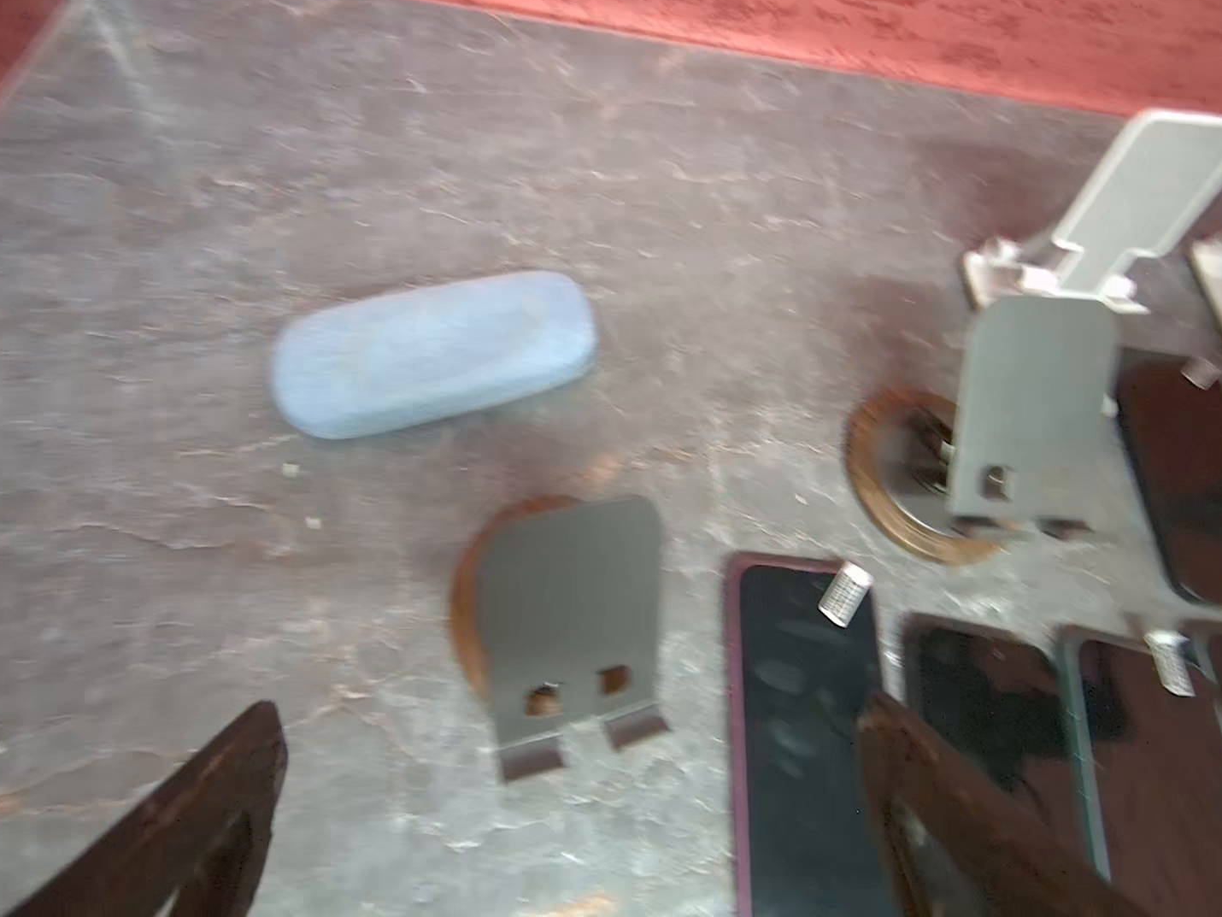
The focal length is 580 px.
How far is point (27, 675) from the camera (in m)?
0.238
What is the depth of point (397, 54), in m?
0.424
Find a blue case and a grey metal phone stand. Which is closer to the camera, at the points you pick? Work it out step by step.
Blue case: at (385, 363), depth ~ 28.2 cm
Grey metal phone stand: at (556, 594), depth ~ 19.8 cm
Depths: 19.8 < 28.2
Closer: grey metal phone stand
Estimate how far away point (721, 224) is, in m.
0.387
